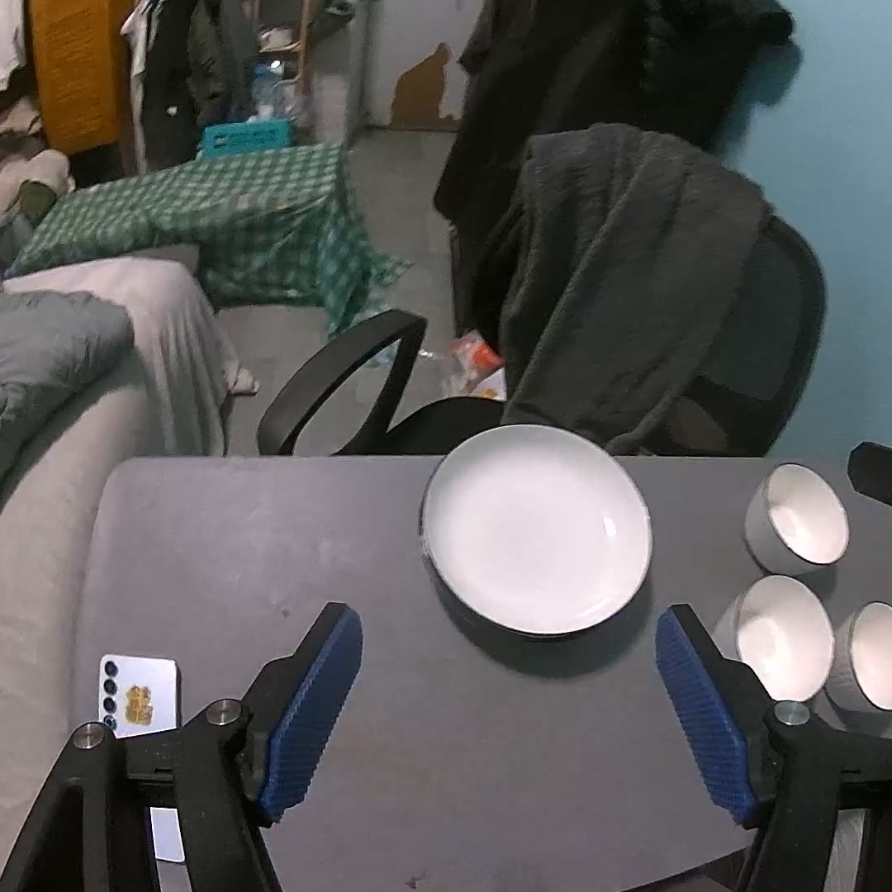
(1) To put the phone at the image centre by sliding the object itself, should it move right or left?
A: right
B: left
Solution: A
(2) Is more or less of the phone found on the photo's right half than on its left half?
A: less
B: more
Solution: A
